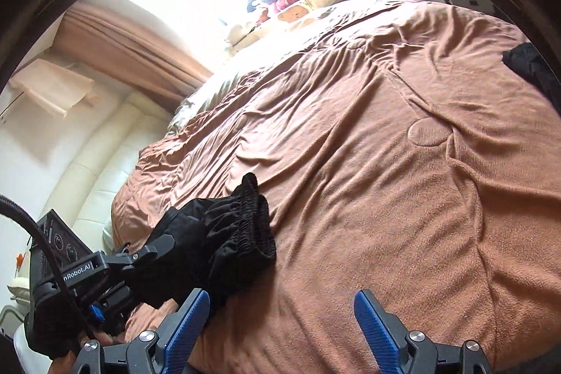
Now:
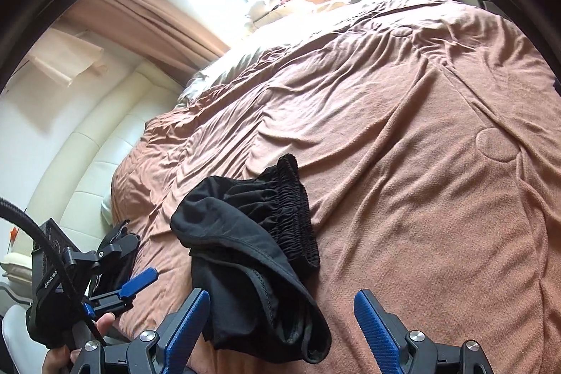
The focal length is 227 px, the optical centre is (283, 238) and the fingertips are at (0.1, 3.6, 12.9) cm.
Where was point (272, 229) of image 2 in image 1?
[235, 231]
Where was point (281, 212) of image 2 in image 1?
[241, 217]
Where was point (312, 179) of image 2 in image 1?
[272, 191]
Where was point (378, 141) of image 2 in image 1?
[320, 151]
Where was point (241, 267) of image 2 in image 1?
[213, 268]
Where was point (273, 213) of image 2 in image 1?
[236, 220]
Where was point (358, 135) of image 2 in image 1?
[308, 148]
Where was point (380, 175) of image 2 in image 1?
[321, 179]
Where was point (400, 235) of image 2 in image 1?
[336, 225]
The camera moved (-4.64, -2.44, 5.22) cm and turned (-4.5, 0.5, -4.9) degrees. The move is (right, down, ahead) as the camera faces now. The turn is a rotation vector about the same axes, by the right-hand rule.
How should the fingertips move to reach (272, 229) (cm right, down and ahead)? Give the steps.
In image 1: (235, 231)
Lens distortion: small
With the camera's turn undone = (235, 231) rotated by (4.5, -0.5, 4.9) degrees = (234, 209)
Parallax in x = 234 - 272 = -38 px
Pixels from centre = 234 - 283 = -49 px
Depth = (focal length * move right - pixels from centre * move ahead) / parallax = (227 * (-4.64) - (-49) * 5.22) / (-38) = (-1053.28 - (-255.78)) / (-38) = -797.5 / (-38) = 21.0 cm
Right of the camera = (x - centre x) * depth / focal length = (272 - 283) * 21.0 / 227 = -1.0 cm
Down from the camera = (y - centre y) * depth / focal length = (229 - 238) * 21.0 / 227 = -0.8 cm
From the fingertips = (right, down, depth) - fingertips = (-1.0, -0.8, 21.0) - (0.1, 3.6, 12.9) = (-1.1, -4.4, 8.1) cm
Is that point where the fingertips would close? no
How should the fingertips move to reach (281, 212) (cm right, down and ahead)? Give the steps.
In image 1: (241, 217)
Lens distortion: small
With the camera's turn undone = (241, 217) rotated by (4.5, -0.5, 4.9) degrees = (241, 195)
Parallax in x = 241 - 281 = -40 px
Pixels from centre = 241 - 283 = -42 px
Depth = (focal length * move right - pixels from centre * move ahead) / parallax = (227 * (-4.64) - (-42) * 5.22) / (-40) = (-1053.28 - (-219.24)) / (-40) = -834.04 / (-40) = 20.9 cm
Right of the camera = (x - centre x) * depth / focal length = (281 - 283) * 20.9 / 227 = -0.2 cm
Down from the camera = (y - centre y) * depth / focal length = (212 - 238) * 20.9 / 227 = -2.4 cm
From the fingertips = (right, down, depth) - fingertips = (-0.2, -2.4, 20.9) - (0.1, 3.6, 12.9) = (-0.3, -6.0, 8.0) cm
Is that point where the fingertips would close? no
